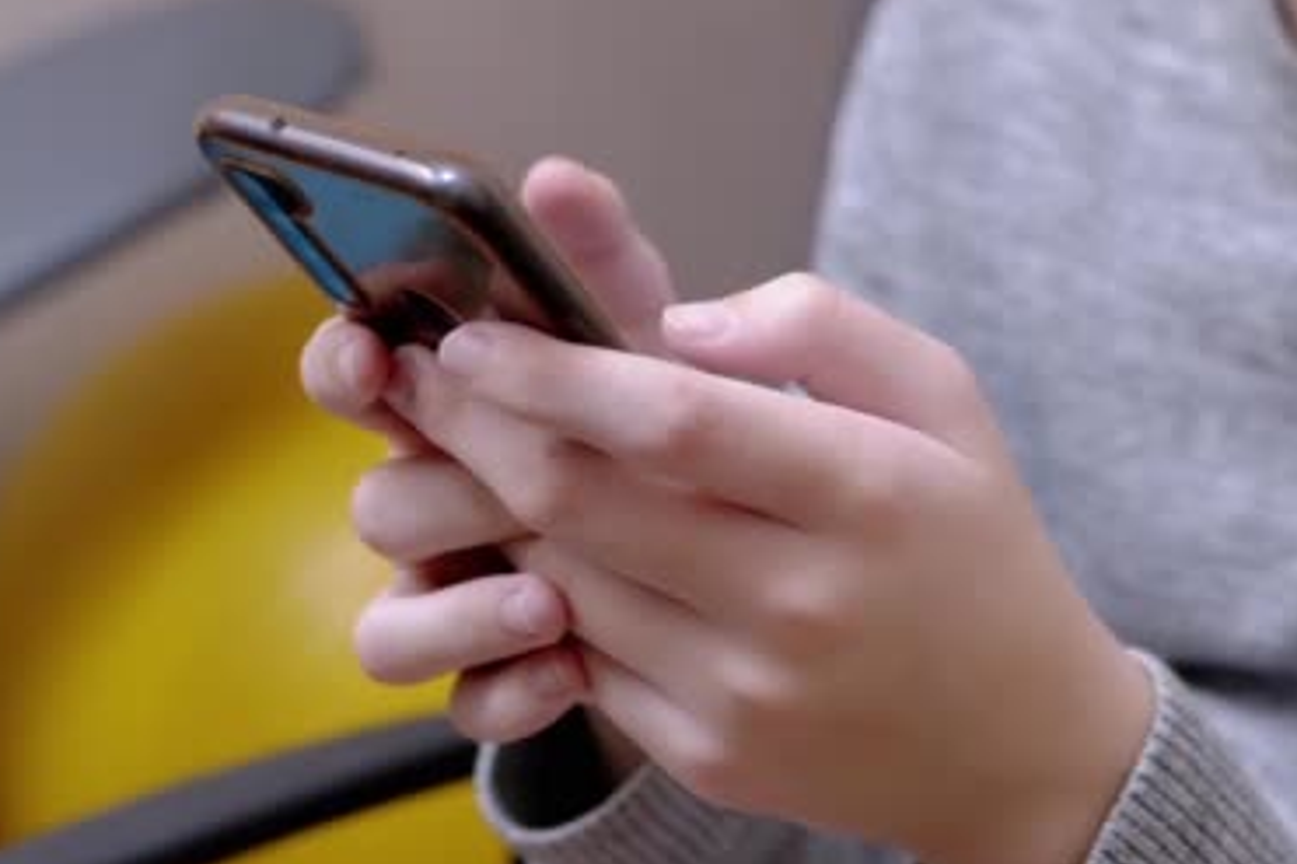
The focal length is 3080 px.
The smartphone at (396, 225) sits 55 cm from the camera.
